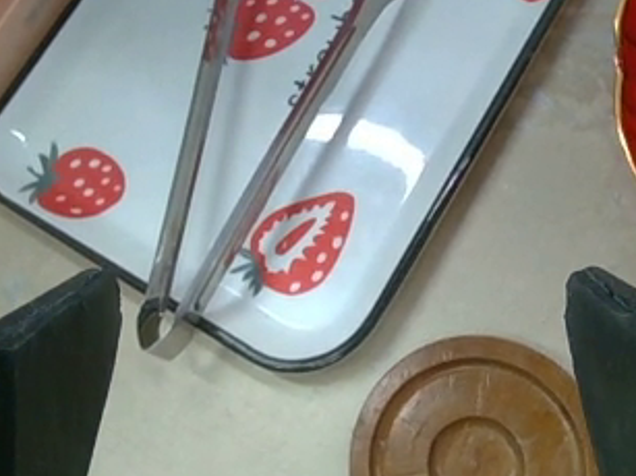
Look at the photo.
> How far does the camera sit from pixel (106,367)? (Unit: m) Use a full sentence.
The distance from the camera to pixel (106,367) is 0.146 m.
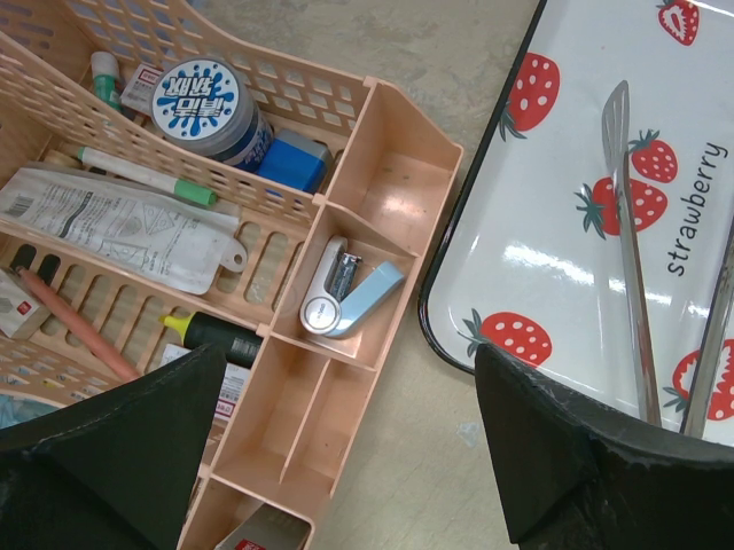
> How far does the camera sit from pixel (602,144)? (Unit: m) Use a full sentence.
The distance from the camera to pixel (602,144) is 0.339 m.
